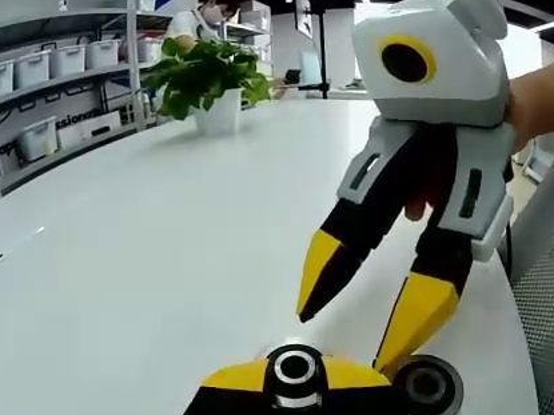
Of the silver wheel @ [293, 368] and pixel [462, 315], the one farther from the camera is pixel [462, 315].
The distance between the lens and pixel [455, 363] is 0.119 metres.
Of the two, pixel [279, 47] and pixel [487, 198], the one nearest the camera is pixel [487, 198].
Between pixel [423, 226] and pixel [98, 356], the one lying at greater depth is pixel [423, 226].
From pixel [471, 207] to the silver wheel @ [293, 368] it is 0.113 metres.
